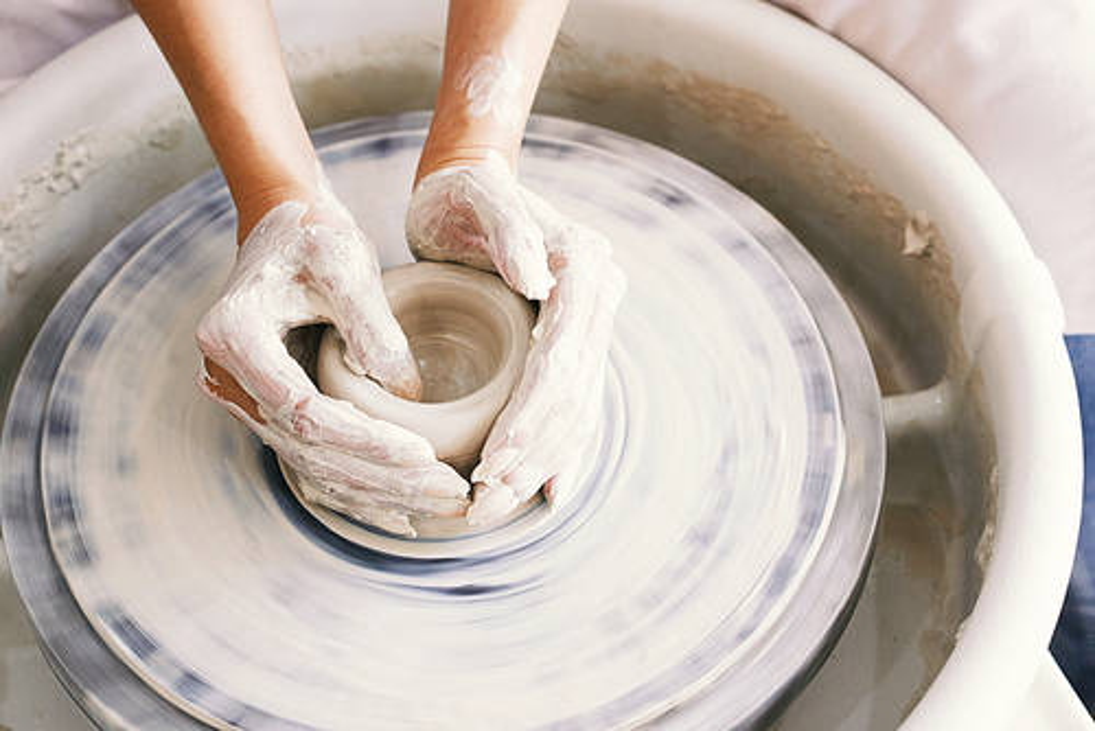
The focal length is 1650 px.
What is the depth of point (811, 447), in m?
0.81
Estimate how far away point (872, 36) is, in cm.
92.9
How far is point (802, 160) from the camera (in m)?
0.98
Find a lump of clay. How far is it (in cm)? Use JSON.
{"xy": [445, 355], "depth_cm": 82.7}
